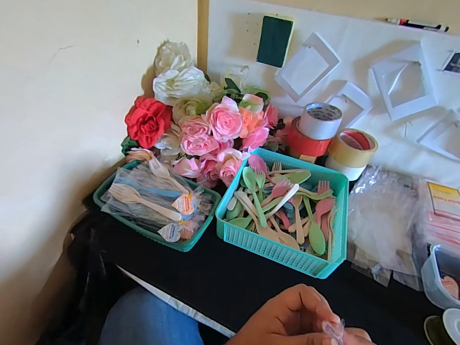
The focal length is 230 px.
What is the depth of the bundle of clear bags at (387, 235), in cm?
54.8
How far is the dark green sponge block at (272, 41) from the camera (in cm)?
55.9
